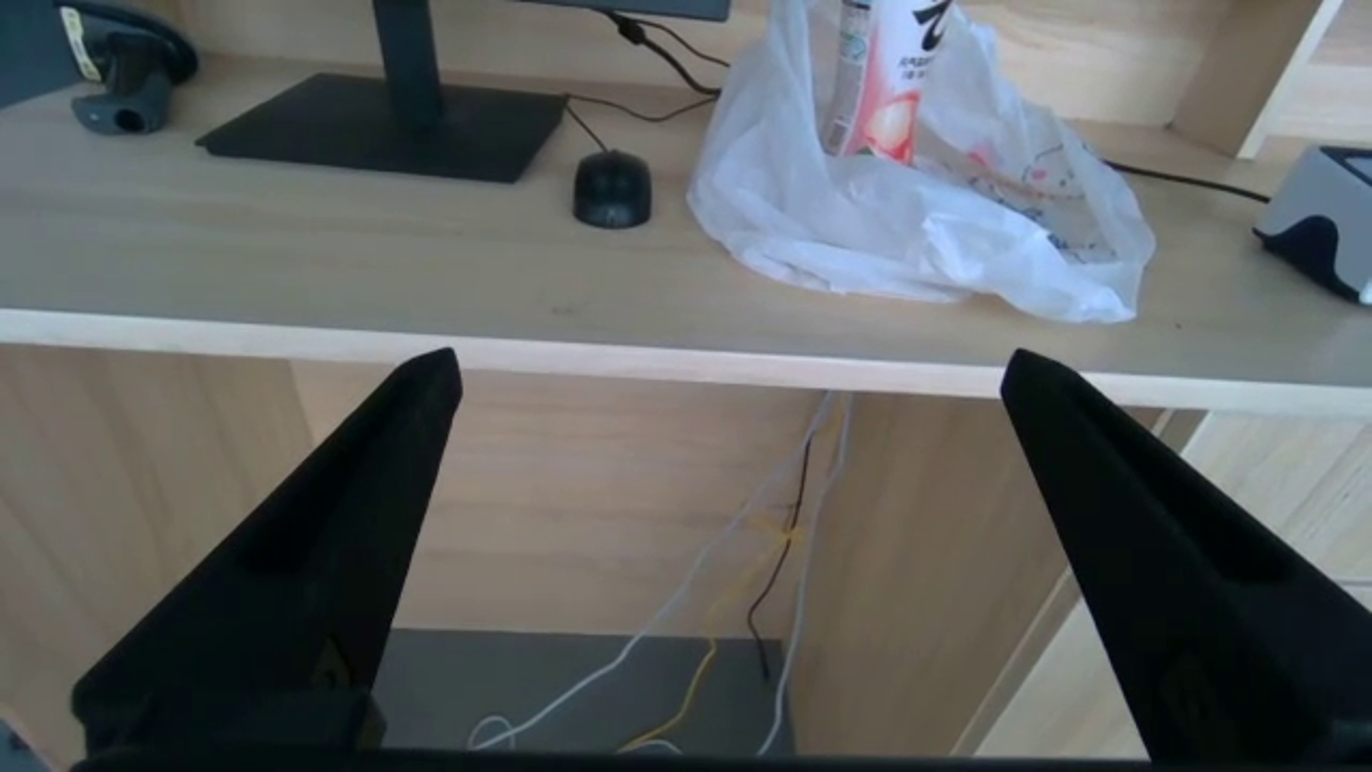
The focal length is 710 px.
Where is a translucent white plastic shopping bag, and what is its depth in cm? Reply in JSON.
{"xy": [1008, 221], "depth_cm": 34.3}
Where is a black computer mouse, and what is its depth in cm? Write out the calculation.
Location: (612, 204)
Edges: (575, 189), (650, 189)
Size in pixels = 650 - 575 = 75 px
Physical size ≈ 4.9 cm
Depth = focal length * physical size / size in pixels = 710 * 4.9 / 75 = 46.4 cm
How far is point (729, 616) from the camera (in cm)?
127.3
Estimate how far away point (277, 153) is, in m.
0.492
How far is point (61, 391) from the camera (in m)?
0.572
